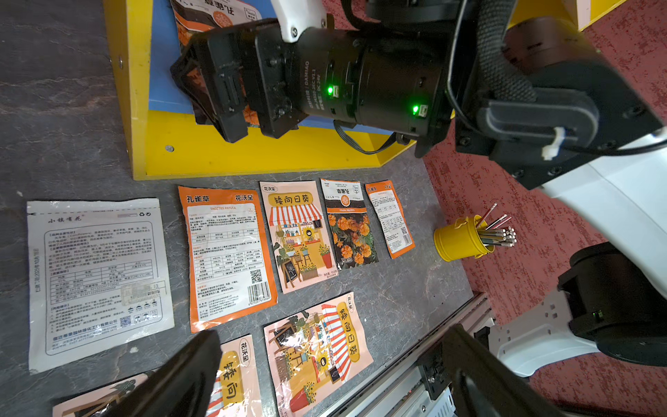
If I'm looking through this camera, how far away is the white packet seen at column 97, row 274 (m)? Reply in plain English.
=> The white packet seen at column 97, row 274 sits 0.239 m from the camera.
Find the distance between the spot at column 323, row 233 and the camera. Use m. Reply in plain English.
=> From the lens, the spot at column 323, row 233 is about 0.436 m away.
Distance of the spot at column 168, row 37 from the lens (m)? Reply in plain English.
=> Along the camera's viewing axis, the spot at column 168, row 37 is 0.219 m out.
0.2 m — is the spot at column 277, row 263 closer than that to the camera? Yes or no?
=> No.
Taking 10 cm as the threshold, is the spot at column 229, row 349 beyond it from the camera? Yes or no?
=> Yes.
